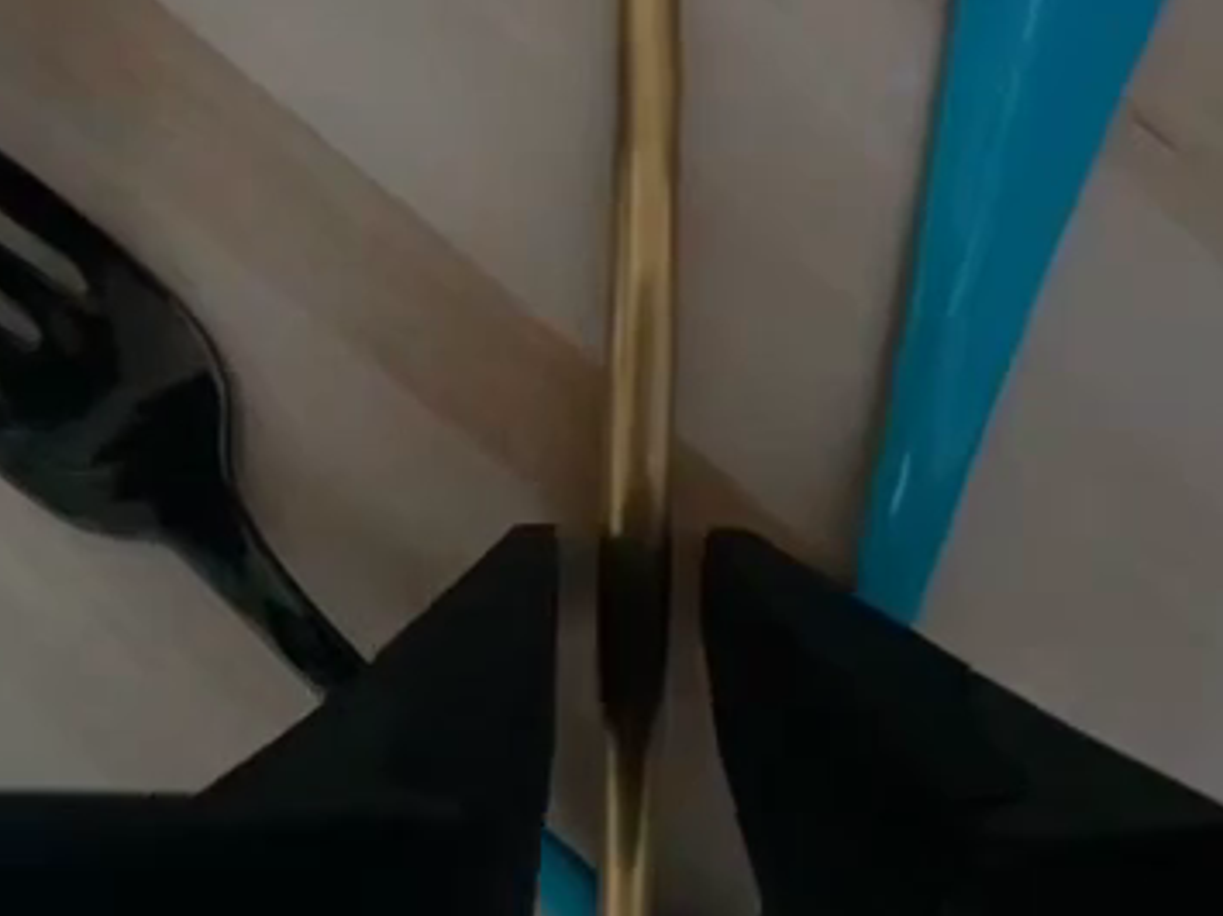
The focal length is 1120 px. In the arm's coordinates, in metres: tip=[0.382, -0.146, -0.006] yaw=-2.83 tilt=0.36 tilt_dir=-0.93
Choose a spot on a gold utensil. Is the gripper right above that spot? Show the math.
Gold utensil: pixel (635, 490)
Spot straight below the gripper: (652, 590)
Gap right in the picture ≈ -0.002 m
Gap up in the picture ≈ 0.011 m
Picture right, in the arm's axes = (cos(yaw), sin(yaw)) = (cos(-2.83), sin(-2.83)) = (-0.952, -0.307)
Picture up, in the arm's axes = (-sin(yaw), cos(yaw)) = (0.307, -0.952)
Move = gap right × picture right + gap up × picture up = -0.002 × (-0.952, -0.307) + 0.011 × (0.307, -0.952) = (0.005, -0.010) m
Goal = tip + move = (0.382, -0.146) + (0.005, -0.010) = (0.387, -0.156) m
Length of the move = √(0.005² + (-0.010)²) = 0.011 m
Lined up (within 0.02 m)? 0.011 < 0.02, so yes
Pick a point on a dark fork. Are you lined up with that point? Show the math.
Dark fork: pixel (101, 418)
Spot straight below the gripper: (652, 590)
Gap right in the picture ≈ -0.051 m
Gap up in the picture ≈ 0.018 m
Picture right, in the arm's axes = (cos(yaw), sin(yaw)) = (cos(-2.83), sin(-2.83)) = (-0.952, -0.307)
Picture up, in the arm's axes = (-sin(yaw), cos(yaw)) = (0.307, -0.952)
Move = gap right × picture right + gap up × picture up = -0.051 × (-0.952, -0.307) + 0.018 × (0.307, -0.952) = (0.054, -0.001) m
Goal = tip + move = (0.382, -0.146) + (0.054, -0.001) = (0.436, -0.147) m
Length of the move = √(0.054² + (-0.001)²) = 0.054 m
Lined up (within 0.02 m)? 0.054 ≥ 0.02, so no
